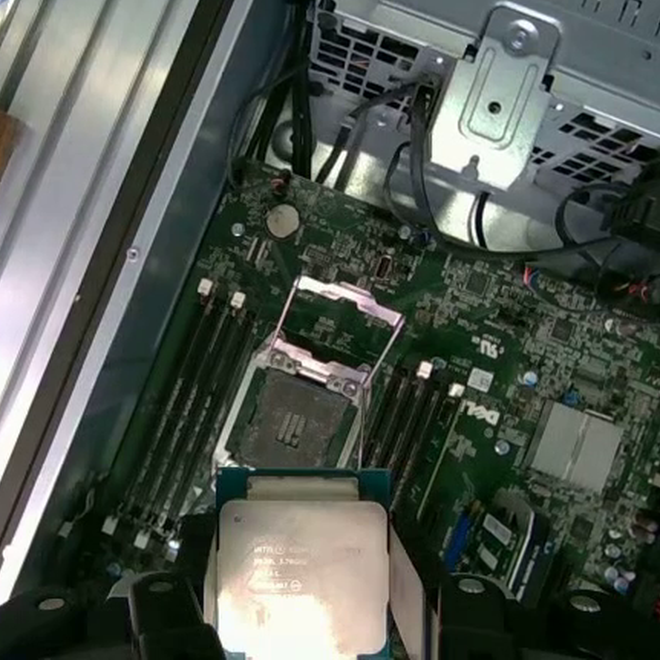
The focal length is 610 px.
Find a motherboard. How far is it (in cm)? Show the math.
Pixel: (330, 345)
Endpoints: (153, 366), (657, 488)
Apparent span = √((657 - 153)² + (488 - 366)²) = 519 px
Physical span ≈ 30.9 cm
Depth = focal length · physical span / apparent span = 610 · 30.9 / 519 = 36.3 cm
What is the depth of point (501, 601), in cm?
10.6
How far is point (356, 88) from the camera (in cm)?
37.1
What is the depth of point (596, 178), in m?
0.360
